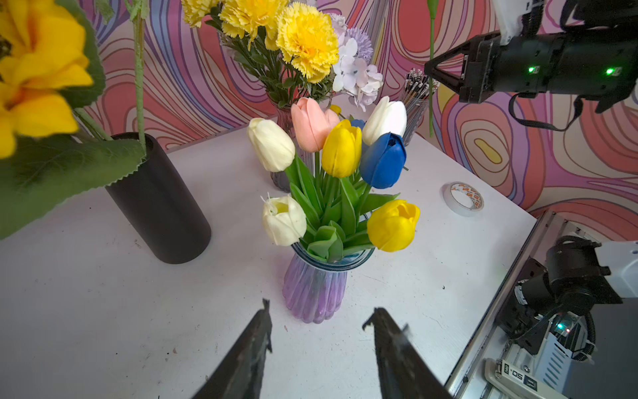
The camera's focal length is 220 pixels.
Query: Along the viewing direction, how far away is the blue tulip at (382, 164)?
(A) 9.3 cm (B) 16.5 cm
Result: B
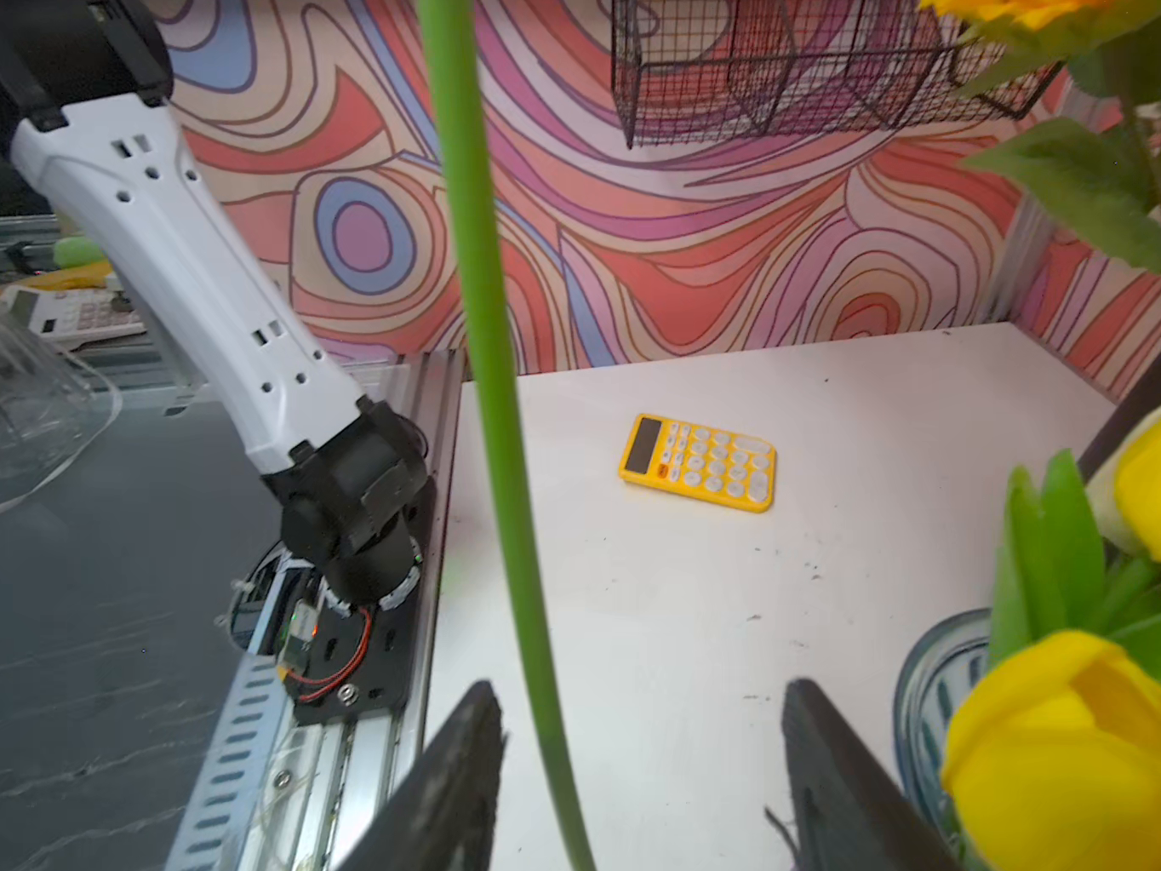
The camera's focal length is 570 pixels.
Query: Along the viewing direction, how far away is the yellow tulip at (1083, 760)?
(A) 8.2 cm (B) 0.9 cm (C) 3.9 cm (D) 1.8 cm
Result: A
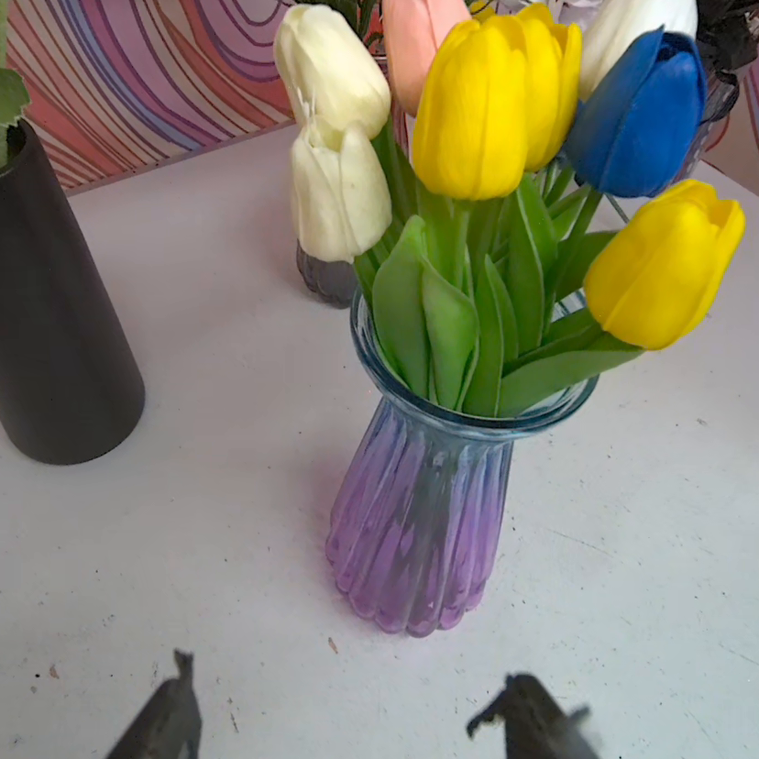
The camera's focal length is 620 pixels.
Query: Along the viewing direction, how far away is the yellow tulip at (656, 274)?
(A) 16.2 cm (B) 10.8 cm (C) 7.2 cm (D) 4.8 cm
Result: A
